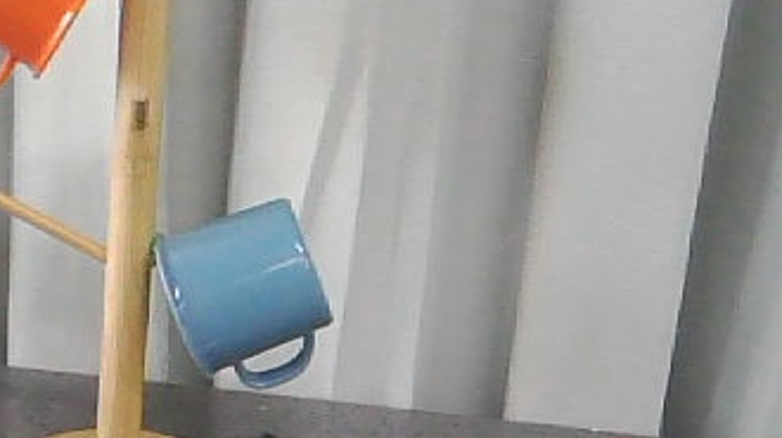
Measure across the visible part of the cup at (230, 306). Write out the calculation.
Real size ≈ 6.9 cm
Edge pixels: (177, 323), (319, 278)
Size in the image = sqrt((319 - 177)^2 + (323 - 278)^2) = 149 px
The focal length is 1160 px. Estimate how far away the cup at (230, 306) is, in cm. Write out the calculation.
Depth = focal length * real size / size in the image = 1160 * 6.9 / 149 = 53.7 cm
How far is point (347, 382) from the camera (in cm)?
73.2
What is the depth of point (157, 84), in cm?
51.6
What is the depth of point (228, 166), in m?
0.710
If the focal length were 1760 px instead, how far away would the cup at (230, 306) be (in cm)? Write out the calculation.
Depth = focal length * real size / size in the image = 1760 * 6.9 / 149 = 81.5 cm
